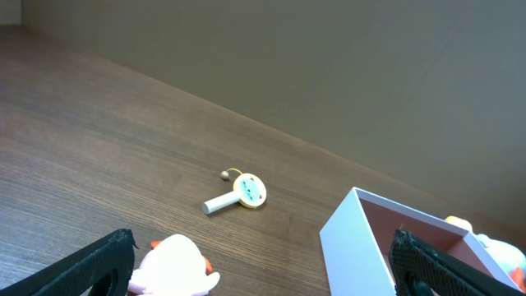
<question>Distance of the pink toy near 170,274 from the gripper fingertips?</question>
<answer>148 mm.</answer>
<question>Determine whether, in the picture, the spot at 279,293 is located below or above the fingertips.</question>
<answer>Below.</answer>
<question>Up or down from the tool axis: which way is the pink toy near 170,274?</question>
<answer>Down.</answer>
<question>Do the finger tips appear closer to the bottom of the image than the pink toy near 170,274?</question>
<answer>No.</answer>
